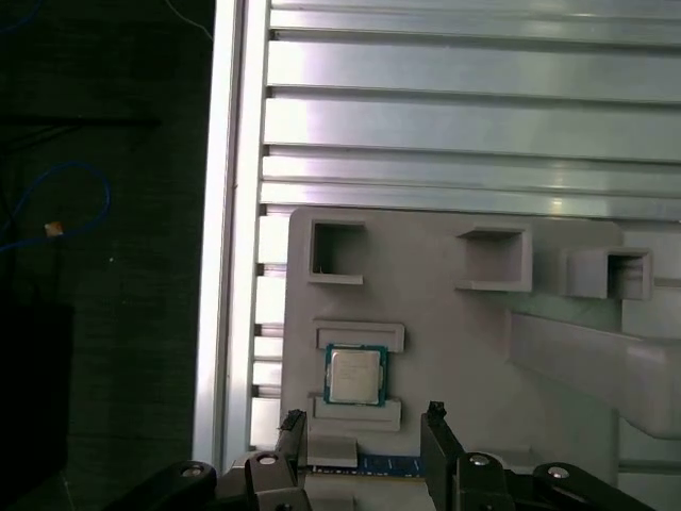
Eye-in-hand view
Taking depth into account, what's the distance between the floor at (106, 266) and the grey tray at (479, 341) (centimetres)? 112.8 cm.
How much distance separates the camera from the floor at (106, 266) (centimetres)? 113.8 cm.
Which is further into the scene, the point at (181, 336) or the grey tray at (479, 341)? The point at (181, 336).
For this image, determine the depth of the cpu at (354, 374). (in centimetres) 25.7 cm.
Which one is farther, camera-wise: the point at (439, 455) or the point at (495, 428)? The point at (495, 428).
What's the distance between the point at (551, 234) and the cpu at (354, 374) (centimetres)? 15.6 cm.
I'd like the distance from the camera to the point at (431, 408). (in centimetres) 15.4 cm.
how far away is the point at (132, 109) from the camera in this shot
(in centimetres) 115.3 cm.
